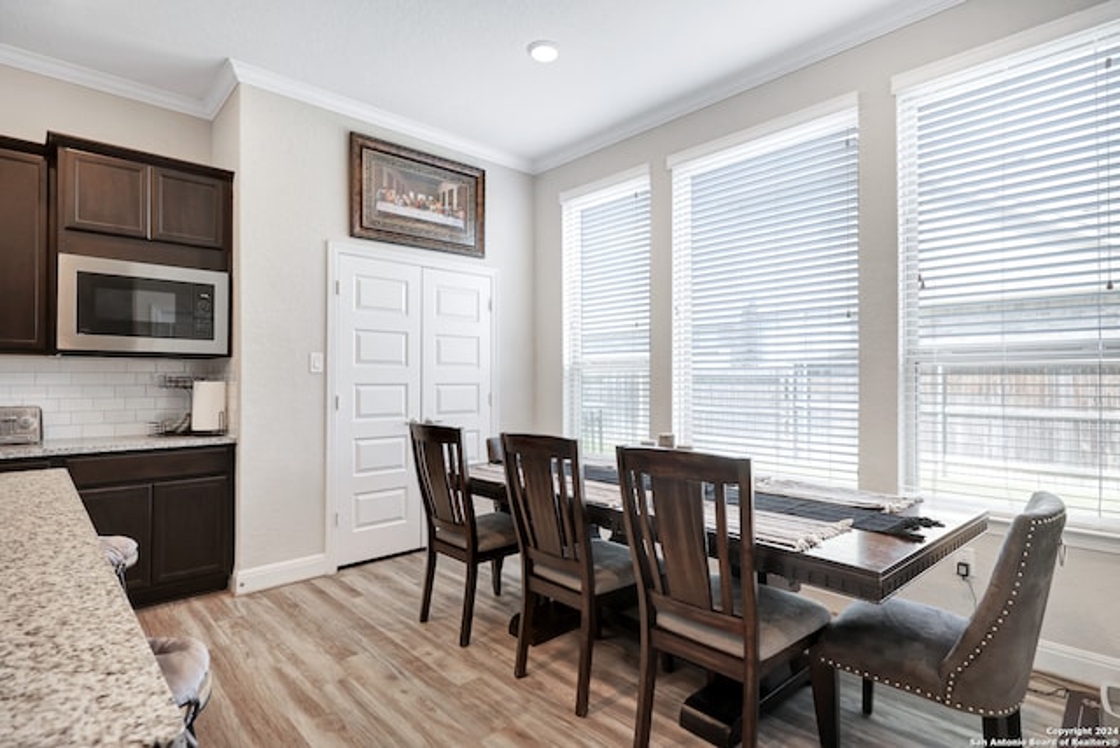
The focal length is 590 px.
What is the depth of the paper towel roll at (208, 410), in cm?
342.0
